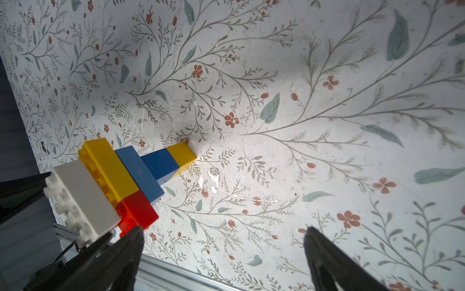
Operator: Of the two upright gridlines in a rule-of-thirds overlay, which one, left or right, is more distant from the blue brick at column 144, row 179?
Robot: Right
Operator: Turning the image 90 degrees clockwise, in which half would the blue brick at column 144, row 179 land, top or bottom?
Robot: Top
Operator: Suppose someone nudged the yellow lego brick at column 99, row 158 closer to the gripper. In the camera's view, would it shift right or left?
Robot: Right
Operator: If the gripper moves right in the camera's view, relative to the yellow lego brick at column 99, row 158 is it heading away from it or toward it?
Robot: Away from it
